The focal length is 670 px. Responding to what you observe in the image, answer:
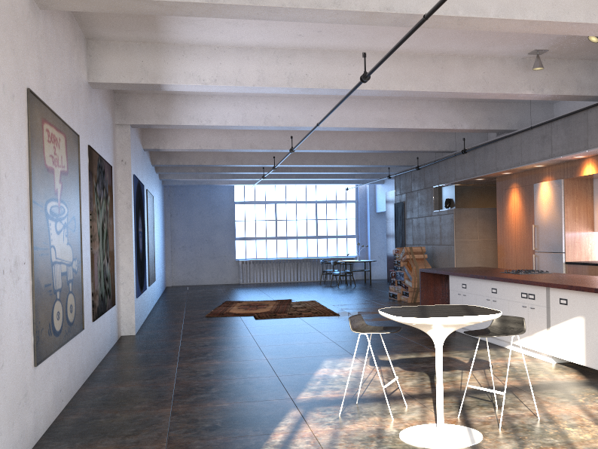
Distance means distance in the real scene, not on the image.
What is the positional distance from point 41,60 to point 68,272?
205 cm

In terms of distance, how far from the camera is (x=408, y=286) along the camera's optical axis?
15.4 m

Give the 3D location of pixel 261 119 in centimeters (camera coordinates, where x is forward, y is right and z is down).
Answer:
(1149, -63, -179)

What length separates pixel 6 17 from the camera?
4.70 meters

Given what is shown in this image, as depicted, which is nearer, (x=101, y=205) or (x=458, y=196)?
(x=101, y=205)

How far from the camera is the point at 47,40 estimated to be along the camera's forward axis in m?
6.00

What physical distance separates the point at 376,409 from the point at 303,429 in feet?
2.76

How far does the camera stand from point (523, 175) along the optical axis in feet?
40.7

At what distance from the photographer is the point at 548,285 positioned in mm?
7307

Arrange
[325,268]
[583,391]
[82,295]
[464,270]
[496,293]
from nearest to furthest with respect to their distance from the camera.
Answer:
[583,391] → [82,295] → [496,293] → [464,270] → [325,268]

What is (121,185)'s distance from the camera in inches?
441

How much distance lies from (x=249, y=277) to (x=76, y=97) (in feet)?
56.4

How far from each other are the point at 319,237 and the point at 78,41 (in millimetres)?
17821

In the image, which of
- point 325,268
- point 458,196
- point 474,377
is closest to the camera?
point 474,377

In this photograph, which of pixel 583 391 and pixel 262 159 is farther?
pixel 262 159

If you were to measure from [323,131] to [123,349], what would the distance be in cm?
694

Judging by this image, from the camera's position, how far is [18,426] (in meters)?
4.66

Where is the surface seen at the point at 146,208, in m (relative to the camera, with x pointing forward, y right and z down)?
(14.60, -3.27, -0.34)

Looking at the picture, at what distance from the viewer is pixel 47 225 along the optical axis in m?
5.73

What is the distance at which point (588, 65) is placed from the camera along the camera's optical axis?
30.6 ft

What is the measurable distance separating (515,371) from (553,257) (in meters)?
4.62

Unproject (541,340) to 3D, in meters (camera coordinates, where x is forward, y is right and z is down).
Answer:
(7.71, 2.87, 1.37)

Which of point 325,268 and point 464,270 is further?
point 325,268
